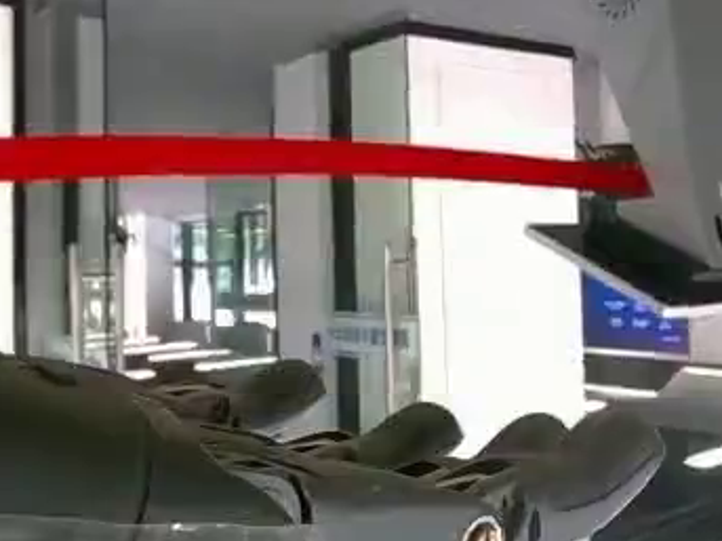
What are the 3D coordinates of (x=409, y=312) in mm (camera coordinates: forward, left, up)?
(3613, -198, -161)

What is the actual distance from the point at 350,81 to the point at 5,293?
1656mm

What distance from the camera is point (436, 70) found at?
367.1 centimetres

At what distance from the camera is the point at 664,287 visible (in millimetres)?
1336

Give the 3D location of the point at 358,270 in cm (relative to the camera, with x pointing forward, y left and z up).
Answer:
(395.8, 0.1, 0.6)

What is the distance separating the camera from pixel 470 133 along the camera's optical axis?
12.442ft

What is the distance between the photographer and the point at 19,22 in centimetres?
322.6

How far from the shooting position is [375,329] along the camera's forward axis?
3731 mm

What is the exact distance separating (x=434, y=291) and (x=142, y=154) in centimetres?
262.5

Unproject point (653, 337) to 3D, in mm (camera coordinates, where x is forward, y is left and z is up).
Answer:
(9183, -3007, -688)

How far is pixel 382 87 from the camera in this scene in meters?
3.785

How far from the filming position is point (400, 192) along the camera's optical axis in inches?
143.70

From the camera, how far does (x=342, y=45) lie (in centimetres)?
402.3

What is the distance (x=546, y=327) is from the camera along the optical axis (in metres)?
4.041
